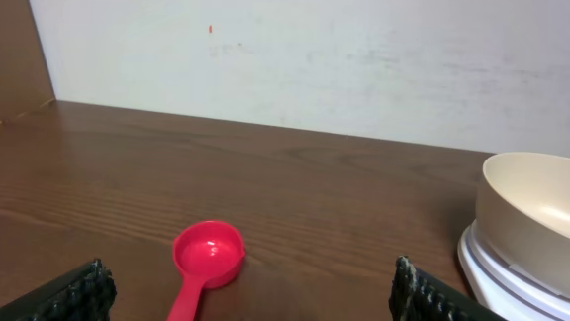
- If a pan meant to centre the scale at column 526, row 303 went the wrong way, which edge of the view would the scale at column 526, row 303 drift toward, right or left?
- Right
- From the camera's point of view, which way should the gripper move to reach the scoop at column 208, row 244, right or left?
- Left
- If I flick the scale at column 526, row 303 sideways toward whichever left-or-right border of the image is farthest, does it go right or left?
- Left
